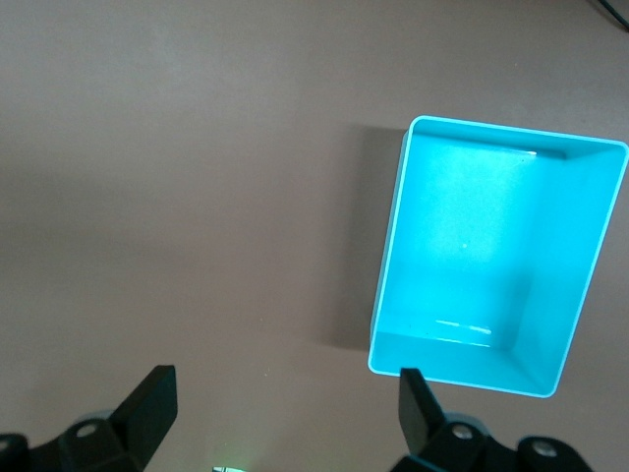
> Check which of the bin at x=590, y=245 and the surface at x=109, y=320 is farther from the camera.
surface at x=109, y=320
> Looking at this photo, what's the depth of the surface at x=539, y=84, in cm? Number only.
49.4
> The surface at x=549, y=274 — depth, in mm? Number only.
510
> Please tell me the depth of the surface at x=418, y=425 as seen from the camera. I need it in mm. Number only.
120
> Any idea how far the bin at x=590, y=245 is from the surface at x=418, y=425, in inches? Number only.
17.0
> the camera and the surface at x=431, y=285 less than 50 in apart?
yes
